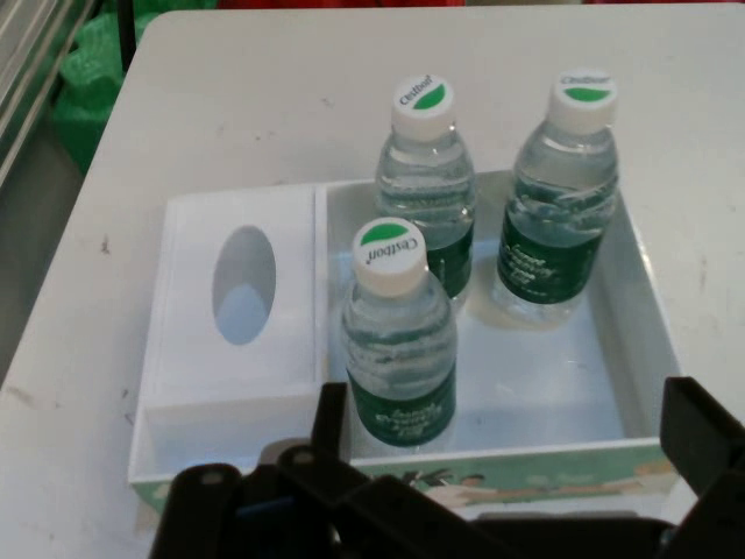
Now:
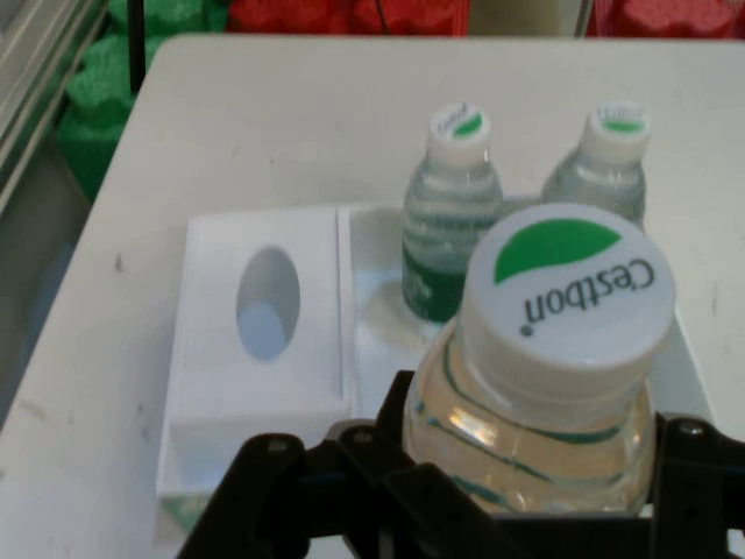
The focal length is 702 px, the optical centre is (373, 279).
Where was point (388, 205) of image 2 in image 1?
[365, 182]
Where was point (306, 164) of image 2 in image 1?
[293, 141]
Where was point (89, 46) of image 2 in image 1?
[82, 24]
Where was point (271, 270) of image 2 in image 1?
[252, 251]
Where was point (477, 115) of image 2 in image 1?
[441, 86]
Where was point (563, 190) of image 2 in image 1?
[533, 162]
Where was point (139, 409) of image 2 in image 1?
[123, 391]
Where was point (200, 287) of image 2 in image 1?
[176, 269]
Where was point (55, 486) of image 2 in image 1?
[41, 467]
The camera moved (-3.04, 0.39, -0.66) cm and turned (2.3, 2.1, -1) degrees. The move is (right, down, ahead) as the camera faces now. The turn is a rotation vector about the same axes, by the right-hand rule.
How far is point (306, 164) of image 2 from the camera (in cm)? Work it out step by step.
Match in image 1: (293, 141)
Lens distortion: small
With the camera's turn undone = (293, 141) rotated by (-2.3, -2.1, 1) degrees = (270, 168)
Disparity in x = 270 − 306 = -36 px
Pixels from centre = 270 − 373 = -103 px
Depth = (focal length × move right − pixels from centre × move ahead) / disparity = (702 × (-3.04) − (-103) × (-0.66)) / (-36) = (-2134.08 − 67.98) / (-36) = -2202.06 / (-36) = 61.2 cm
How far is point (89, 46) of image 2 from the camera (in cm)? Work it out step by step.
Match in image 1: (82, 24)
Lens distortion: small
With the camera's turn undone = (82, 24) rotated by (-2.3, -2.1, 1) degrees = (60, 46)
Disparity in x = 60 − 89 = -29 px
Pixels from centre = 60 − 373 = -313 px
Depth = (focal length × move right − pixels from centre × move ahead) / disparity = (702 × (-3.04) − (-313) × (-0.66)) / (-29) = (-2134.08 − 206.58) / (-29) = -2340.66 / (-29) = 80.7 cm
